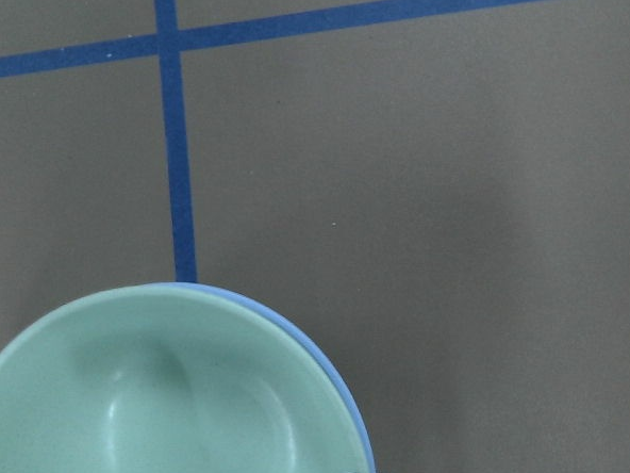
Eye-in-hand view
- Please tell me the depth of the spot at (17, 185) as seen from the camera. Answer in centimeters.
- Maybe 23.1 cm.
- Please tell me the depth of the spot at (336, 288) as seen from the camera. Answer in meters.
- That's 0.212 m.
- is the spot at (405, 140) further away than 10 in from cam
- nope
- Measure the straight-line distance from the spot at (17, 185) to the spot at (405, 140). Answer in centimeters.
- Roughly 18.0 cm.
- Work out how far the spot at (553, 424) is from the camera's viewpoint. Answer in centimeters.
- Maybe 20.1 cm.
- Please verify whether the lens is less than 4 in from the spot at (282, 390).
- nope
